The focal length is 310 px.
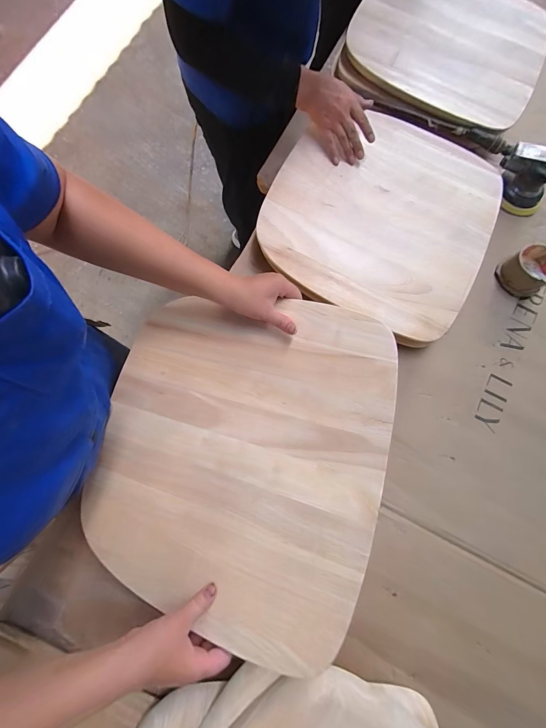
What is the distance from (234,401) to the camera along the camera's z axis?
444 millimetres

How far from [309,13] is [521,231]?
59.8 centimetres

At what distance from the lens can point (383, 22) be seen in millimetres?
656

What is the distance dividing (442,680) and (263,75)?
3.402ft

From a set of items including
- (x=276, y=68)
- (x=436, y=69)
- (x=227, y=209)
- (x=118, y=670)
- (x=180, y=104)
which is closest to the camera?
(x=118, y=670)

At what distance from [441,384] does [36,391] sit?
61.1 cm

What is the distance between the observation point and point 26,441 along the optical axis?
24.3 centimetres

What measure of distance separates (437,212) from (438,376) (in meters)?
0.318

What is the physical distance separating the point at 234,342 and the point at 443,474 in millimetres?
437

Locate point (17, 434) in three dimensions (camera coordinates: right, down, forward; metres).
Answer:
(-0.190, 0.053, 0.231)

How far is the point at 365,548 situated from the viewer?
1.139 ft

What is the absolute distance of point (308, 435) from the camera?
398 mm

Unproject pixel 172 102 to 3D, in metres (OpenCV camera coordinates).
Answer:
(-0.538, -1.404, 1.642)

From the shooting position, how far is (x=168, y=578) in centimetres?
40.2

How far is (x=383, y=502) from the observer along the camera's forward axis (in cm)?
53.1

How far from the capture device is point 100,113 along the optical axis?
1.632m

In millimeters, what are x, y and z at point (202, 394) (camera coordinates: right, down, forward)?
(-105, 45, 462)

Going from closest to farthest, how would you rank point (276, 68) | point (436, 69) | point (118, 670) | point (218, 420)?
point (118, 670)
point (218, 420)
point (276, 68)
point (436, 69)

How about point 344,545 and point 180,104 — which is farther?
point 180,104

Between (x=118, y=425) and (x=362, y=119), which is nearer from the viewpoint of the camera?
(x=118, y=425)

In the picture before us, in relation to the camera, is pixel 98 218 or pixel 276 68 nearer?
pixel 98 218

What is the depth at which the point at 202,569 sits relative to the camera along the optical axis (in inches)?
15.48

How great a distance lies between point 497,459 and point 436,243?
414mm
